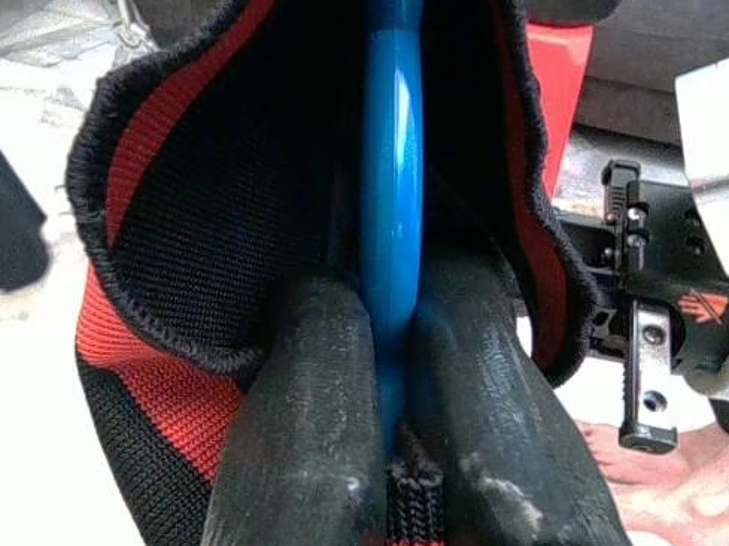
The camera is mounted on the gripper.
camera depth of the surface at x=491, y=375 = 0.065m.
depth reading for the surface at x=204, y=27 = 0.066m.
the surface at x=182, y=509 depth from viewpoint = 0.092m.
